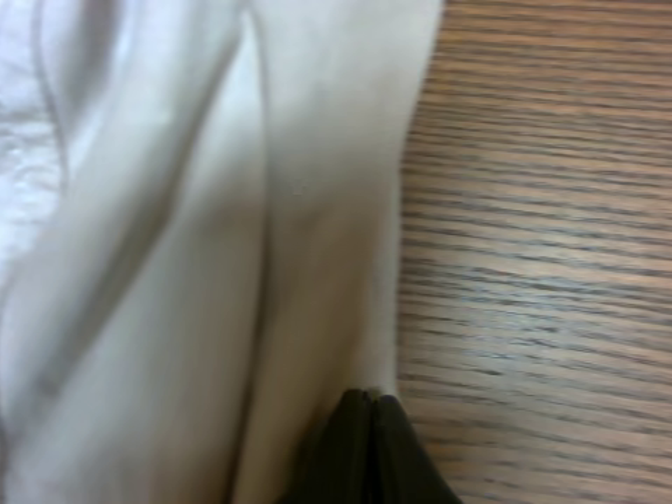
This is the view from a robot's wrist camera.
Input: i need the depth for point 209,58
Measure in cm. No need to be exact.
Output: About 13 centimetres.
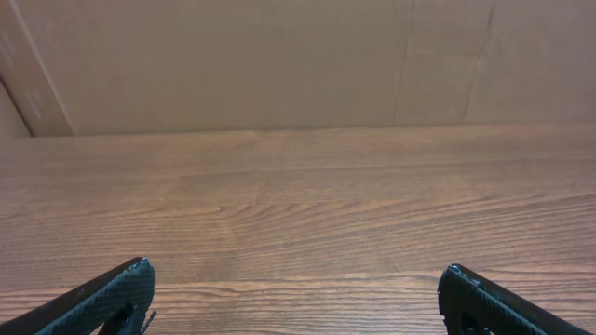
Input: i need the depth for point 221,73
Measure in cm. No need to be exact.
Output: About 56 centimetres.
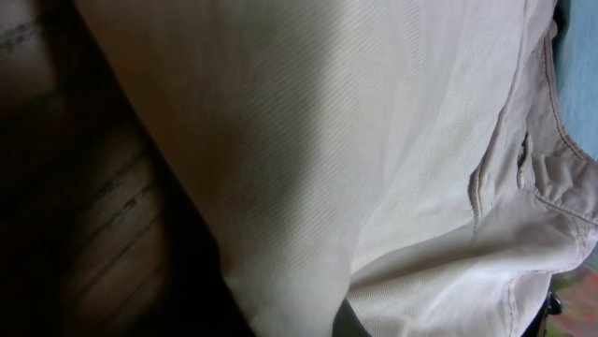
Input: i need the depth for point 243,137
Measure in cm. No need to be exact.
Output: About 6 centimetres.
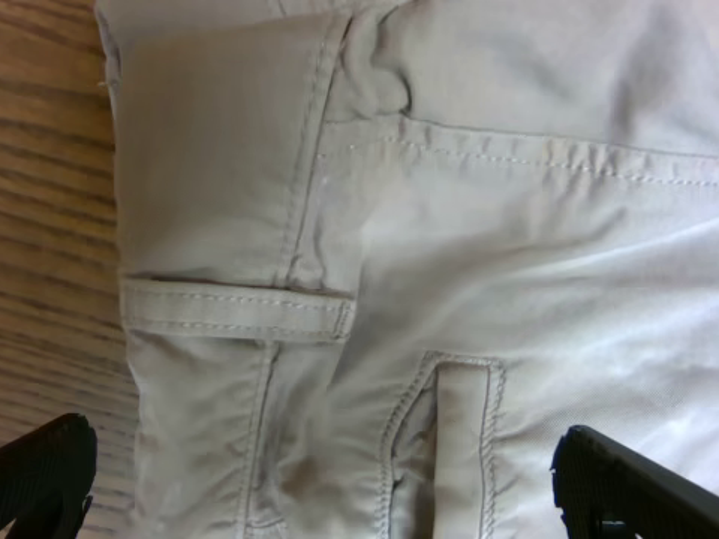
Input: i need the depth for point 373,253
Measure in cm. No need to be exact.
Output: About 14 centimetres.
